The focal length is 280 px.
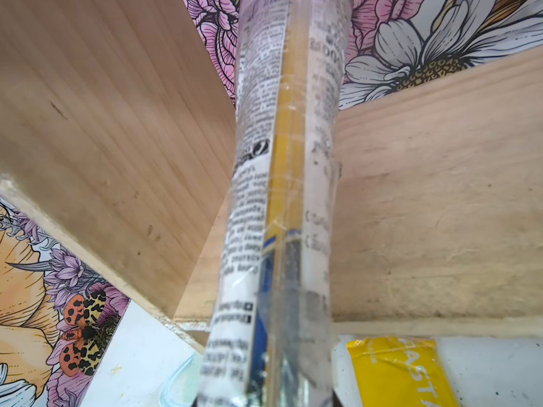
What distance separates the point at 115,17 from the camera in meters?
0.17

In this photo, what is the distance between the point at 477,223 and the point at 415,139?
8.0 cm

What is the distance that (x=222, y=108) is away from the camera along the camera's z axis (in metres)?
0.27

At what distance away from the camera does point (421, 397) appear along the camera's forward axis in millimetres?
237

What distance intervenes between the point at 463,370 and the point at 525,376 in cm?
4.6

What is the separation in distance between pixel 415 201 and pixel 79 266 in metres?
0.63

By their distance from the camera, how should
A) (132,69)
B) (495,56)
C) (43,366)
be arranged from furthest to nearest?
(43,366), (495,56), (132,69)

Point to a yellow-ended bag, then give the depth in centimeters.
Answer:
(408, 394), 24.2 centimeters

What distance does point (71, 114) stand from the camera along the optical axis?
0.452 feet

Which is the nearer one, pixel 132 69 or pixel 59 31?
pixel 59 31

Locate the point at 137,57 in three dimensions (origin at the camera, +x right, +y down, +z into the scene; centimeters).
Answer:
(-8.6, -8.6, 18.4)

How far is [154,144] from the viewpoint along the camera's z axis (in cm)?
18.4

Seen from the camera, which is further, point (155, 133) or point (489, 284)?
point (155, 133)

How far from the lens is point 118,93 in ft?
0.54

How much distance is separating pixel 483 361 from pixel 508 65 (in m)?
0.24

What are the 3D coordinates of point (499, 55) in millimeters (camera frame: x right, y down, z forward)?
(277, -166, 358)

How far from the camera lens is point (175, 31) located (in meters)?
0.22

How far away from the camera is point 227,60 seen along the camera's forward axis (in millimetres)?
401
